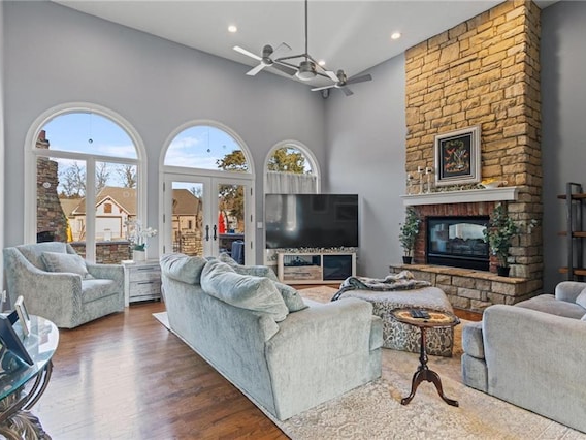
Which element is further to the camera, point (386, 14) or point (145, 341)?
point (386, 14)

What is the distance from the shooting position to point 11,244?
434cm

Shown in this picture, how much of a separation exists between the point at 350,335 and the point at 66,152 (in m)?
4.78

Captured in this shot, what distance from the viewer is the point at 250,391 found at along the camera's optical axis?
7.70 ft

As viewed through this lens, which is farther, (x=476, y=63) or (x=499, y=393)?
(x=476, y=63)

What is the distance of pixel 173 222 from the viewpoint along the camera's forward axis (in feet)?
18.8

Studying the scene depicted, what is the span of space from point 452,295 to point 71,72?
6.43 m

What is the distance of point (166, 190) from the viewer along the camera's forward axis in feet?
18.5

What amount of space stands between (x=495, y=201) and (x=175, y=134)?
5091 mm

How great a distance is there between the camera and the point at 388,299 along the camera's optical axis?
3428 mm

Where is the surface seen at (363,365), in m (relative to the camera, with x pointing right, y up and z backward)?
(0.53, -1.09, -2.53)

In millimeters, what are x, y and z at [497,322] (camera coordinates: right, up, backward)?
(1400, -703, -2326)

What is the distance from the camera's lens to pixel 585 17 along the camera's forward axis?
14.4 feet

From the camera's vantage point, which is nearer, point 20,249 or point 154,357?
point 154,357

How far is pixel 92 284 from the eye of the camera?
4.10m

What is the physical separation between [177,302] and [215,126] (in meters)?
3.89

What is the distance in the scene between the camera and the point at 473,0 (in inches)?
183

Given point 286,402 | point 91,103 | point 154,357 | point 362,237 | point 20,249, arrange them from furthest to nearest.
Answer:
point 362,237, point 91,103, point 20,249, point 154,357, point 286,402

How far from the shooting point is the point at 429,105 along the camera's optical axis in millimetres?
5642

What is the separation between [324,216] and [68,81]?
15.6 ft

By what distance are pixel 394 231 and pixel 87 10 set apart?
20.0 feet

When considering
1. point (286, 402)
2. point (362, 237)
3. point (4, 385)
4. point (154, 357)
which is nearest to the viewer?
point (4, 385)

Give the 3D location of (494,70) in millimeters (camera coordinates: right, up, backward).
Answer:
(2858, 2117, -4823)
